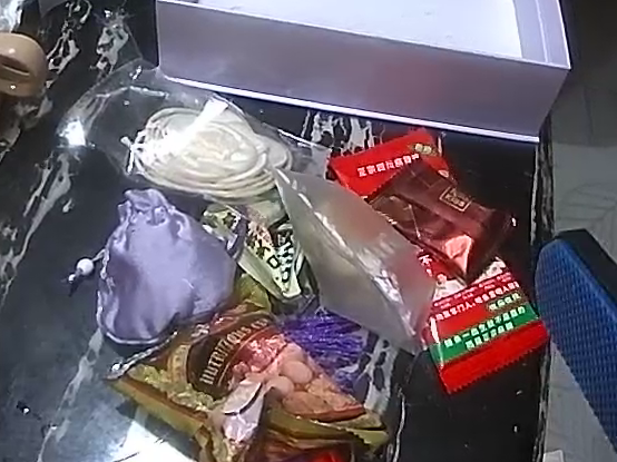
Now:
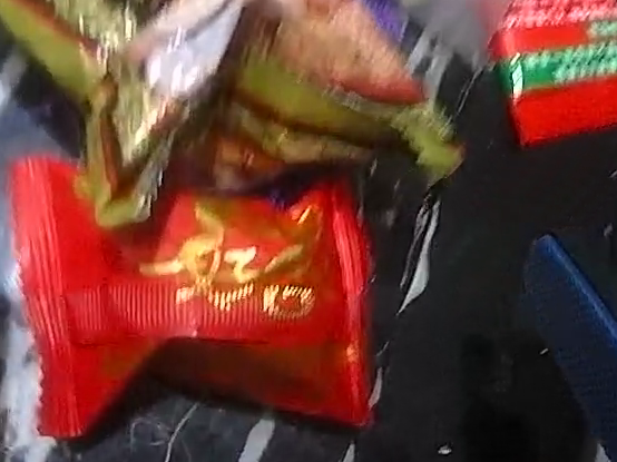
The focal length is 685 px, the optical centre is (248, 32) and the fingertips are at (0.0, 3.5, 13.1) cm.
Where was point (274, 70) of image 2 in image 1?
[284, 416]
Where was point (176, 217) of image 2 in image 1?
out of view
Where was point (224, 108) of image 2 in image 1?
[265, 431]
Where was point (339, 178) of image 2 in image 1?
[332, 449]
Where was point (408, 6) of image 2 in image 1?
[364, 328]
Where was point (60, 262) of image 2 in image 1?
out of view
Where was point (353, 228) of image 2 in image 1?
out of view
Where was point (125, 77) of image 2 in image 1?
[214, 431]
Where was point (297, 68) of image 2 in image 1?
[295, 415]
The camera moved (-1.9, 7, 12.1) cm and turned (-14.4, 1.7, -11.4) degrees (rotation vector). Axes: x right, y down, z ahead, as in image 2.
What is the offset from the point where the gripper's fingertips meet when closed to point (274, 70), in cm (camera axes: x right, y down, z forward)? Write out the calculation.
Same point in image 1: (284, 416)
Lens distortion: too large to triangulate
Depth ≈ 11.7 cm
Right of the camera = (x - centre x) × depth / focal length = (274 - 248) × 11.7 / 685 = 0.4 cm
Down from the camera = (y - centre y) × depth / focal length = (70 - 32) × 11.7 / 685 = 0.6 cm
Offset = (right, down, depth) - fingertips = (0.4, 0.6, 11.7) - (0.0, 3.5, 13.1) = (0.4, -2.9, -1.4) cm
Between the fingers? no
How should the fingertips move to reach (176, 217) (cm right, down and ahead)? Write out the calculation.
Same point in image 1: out of view, so can't triangulate
Depth ≈ 11.5 cm
Right of the camera = (x - centre x) × depth / focal length = (176 - 248) × 11.5 / 685 = -1.2 cm
Down from the camera = (y - centre y) × depth / focal length = (217 - 32) × 11.5 / 685 = 3.1 cm
Offset = (right, down, depth) - fingertips = (-1.2, 3.1, 11.5) - (0.0, 3.5, 13.1) = (-1.2, -0.4, -1.6) cm
Between the fingers? yes
